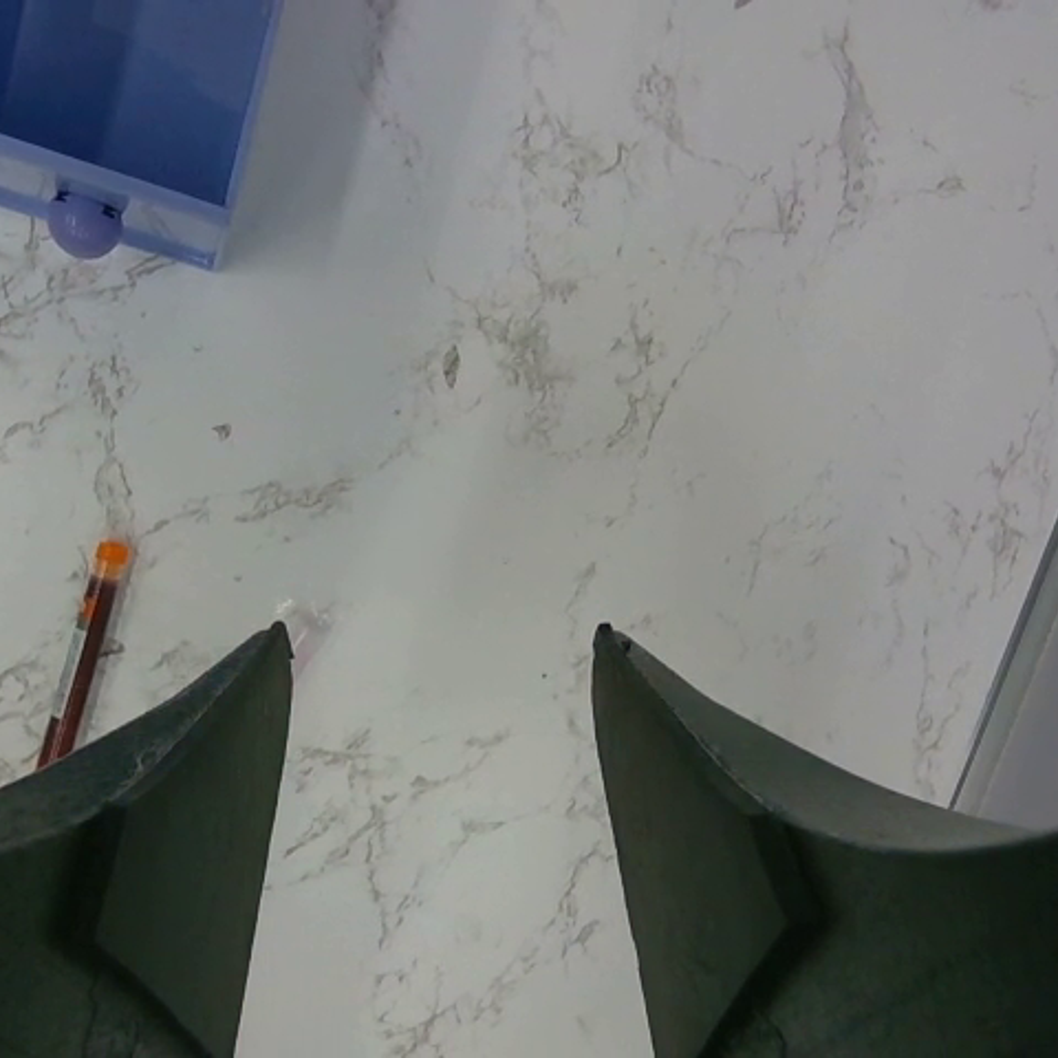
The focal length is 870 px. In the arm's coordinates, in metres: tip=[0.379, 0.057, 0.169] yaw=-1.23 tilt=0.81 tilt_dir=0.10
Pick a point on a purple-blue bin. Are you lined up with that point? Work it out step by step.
Purple-blue bin: pixel (89, 115)
Where the gripper would land if it went straight down: (332, 553)
Gap right in the picture ≈ -0.073 m
Gap up in the picture ≈ 0.137 m
Picture right, in the arm's axes = (cos(yaw), sin(yaw)) = (cos(-1.23), sin(-1.23)) = (0.334, -0.942)
Picture up, in the arm's axes = (-sin(yaw), cos(yaw)) = (0.942, 0.334)
Move = gap right · picture right + gap up · picture up = -0.073 · (0.334, -0.942) + 0.137 · (0.942, 0.334) = (0.105, 0.115) m
New position = tip + move = (0.379, 0.057) + (0.105, 0.115) = (0.484, 0.172) m
Length of the move = √(0.105² + 0.115²) = 0.156 m
Lined up (within 0.02 m)? 0.156 ≥ 0.02, so no
